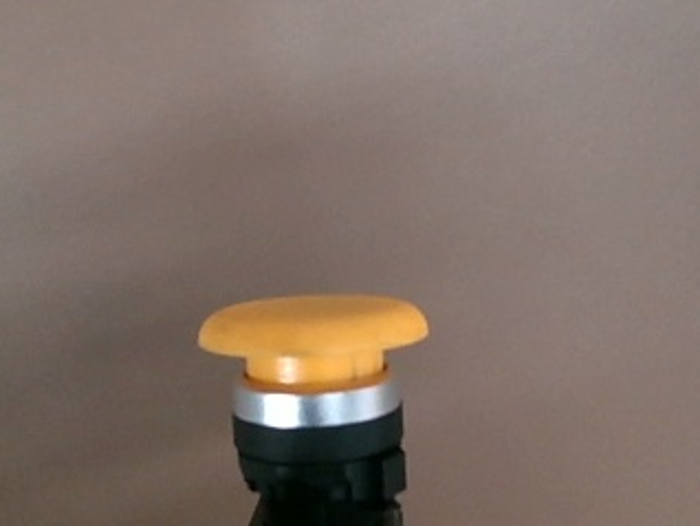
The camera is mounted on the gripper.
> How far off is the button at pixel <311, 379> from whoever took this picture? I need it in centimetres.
15.0 cm.
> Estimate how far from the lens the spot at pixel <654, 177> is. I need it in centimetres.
38.0 cm.
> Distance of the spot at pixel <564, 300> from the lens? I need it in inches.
15.6 in.
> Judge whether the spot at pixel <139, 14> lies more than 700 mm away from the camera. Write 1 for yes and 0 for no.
0
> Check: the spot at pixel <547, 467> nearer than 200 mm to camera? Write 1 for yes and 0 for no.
0
